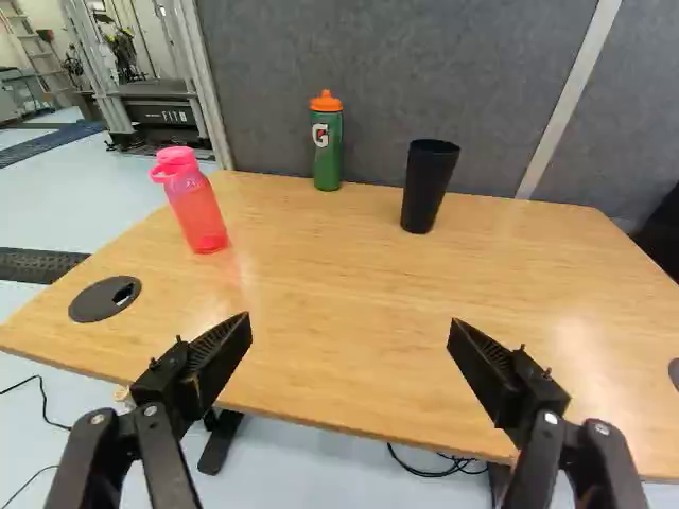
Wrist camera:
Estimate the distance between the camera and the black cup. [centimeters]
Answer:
46.0
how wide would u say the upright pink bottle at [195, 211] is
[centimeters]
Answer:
6.9
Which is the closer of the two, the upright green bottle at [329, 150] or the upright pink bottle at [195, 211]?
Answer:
upright pink bottle
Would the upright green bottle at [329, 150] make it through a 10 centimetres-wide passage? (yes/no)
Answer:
yes
